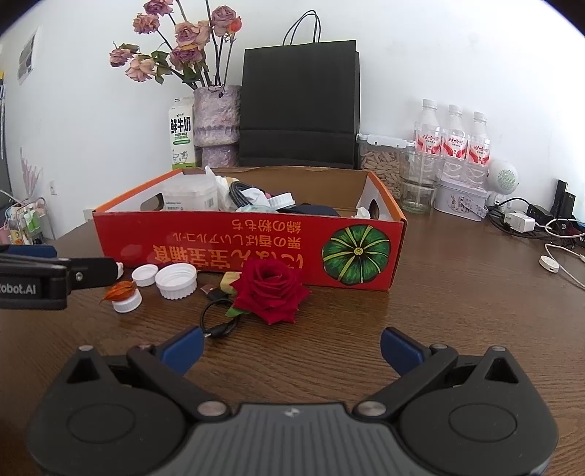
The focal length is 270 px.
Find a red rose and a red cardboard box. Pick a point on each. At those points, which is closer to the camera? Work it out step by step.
Red rose: pixel (269, 288), depth ≈ 19.8 cm
Red cardboard box: pixel (340, 252), depth ≈ 23.2 cm
Compare the depths: 19.8 < 23.2
Answer: red rose
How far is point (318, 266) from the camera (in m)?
0.242
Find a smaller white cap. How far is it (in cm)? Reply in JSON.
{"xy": [128, 304], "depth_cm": 21.3}
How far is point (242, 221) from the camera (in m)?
0.227
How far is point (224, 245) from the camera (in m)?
0.242
